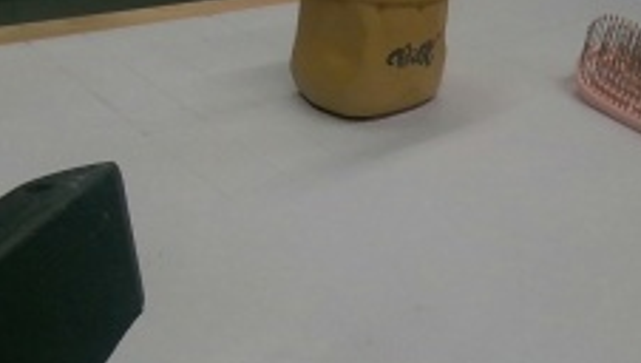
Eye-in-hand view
Which is closer to where the photo was taken from, the spot at pixel (245, 319) or the spot at pixel (205, 177)?
the spot at pixel (245, 319)
How far does the camera sit from the spot at pixel (245, 245)?
around 23.2 cm
From where the camera stands, is the spot at pixel (591, 97) or the spot at pixel (568, 270) closer?
the spot at pixel (568, 270)
Estimate how far from the lens the spot at pixel (554, 151) is.
around 30.1 cm
